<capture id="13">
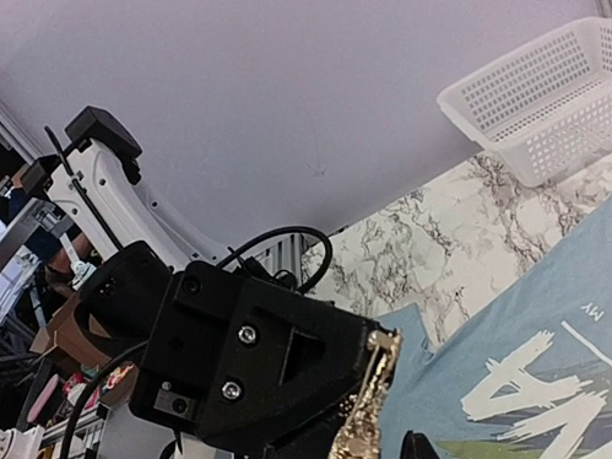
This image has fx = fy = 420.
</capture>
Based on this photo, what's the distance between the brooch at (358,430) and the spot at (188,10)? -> 25.9 in
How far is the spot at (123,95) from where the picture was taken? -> 25.4 in
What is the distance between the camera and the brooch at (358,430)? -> 3.2 in
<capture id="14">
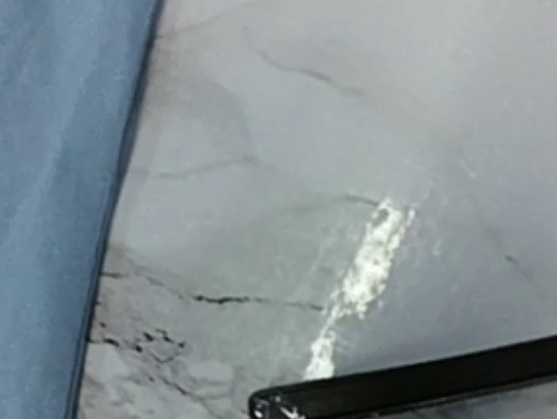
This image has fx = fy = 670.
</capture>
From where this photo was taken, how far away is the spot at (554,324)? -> 4.3 in
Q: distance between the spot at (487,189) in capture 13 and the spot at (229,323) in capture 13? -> 20.7 in
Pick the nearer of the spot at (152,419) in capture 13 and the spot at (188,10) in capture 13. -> The spot at (152,419) in capture 13
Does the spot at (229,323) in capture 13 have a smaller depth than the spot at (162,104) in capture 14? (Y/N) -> N
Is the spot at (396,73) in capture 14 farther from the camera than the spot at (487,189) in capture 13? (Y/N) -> N
